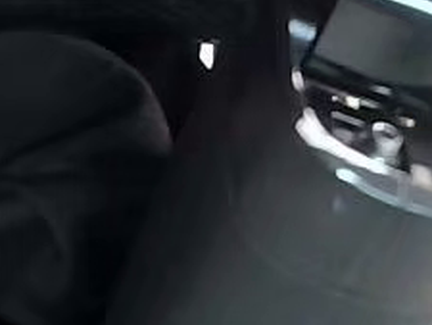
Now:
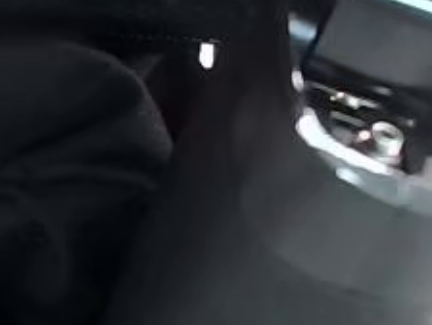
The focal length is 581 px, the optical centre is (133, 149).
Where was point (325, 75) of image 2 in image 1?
on the gripper
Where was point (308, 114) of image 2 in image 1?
on the gripper
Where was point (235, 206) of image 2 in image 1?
on the gripper
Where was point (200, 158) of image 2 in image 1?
on the gripper
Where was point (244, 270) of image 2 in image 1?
on the gripper
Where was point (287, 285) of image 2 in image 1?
on the gripper
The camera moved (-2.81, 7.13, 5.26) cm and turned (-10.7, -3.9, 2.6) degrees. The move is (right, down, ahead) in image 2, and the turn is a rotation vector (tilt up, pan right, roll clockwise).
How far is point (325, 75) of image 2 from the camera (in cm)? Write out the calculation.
Match in image 1: it moves with the camera, so can't triangulate
Estimated depth ≈ 6.2 cm
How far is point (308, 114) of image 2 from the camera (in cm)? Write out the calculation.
Match in image 1: it moves with the camera, so can't triangulate
Estimated depth ≈ 5.7 cm
